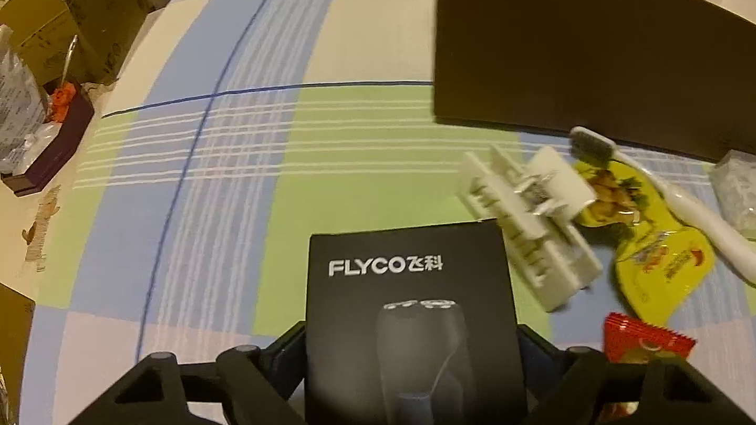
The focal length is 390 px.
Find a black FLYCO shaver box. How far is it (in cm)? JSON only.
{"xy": [413, 350], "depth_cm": 12.8}
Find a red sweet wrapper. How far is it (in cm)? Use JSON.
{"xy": [625, 333], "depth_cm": 16.8}
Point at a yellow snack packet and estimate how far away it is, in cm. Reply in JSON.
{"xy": [663, 257], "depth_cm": 19.5}
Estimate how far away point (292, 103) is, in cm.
25.2
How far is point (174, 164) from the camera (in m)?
0.23
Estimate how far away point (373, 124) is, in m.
0.24
